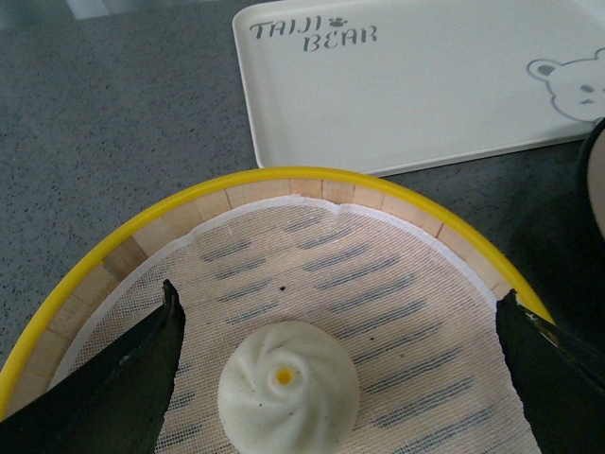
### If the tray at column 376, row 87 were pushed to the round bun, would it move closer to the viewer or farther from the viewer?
closer

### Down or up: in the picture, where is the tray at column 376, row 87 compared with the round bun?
up

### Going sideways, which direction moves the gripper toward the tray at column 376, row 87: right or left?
right

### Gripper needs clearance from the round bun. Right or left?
right

